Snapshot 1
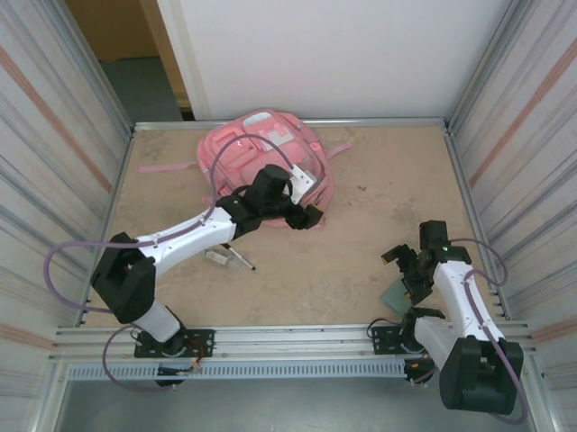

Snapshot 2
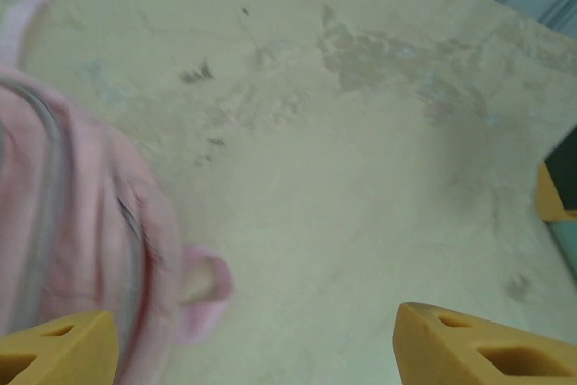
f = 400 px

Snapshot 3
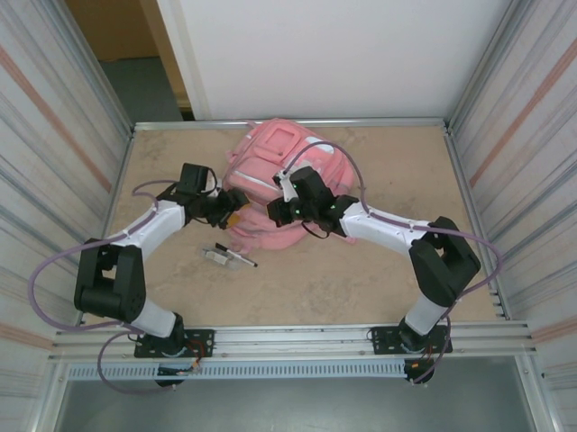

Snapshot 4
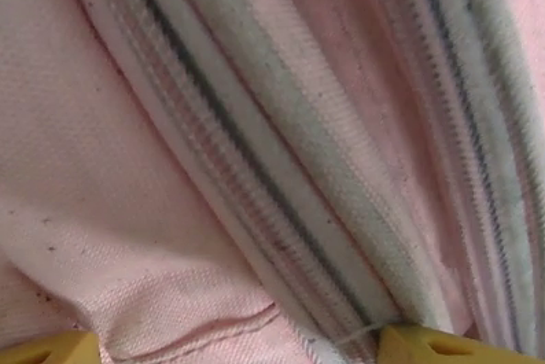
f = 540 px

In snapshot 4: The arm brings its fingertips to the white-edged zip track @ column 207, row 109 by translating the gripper 4mm to the left, 46mm up and 2mm back.
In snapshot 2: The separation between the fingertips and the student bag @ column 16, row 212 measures 159mm.
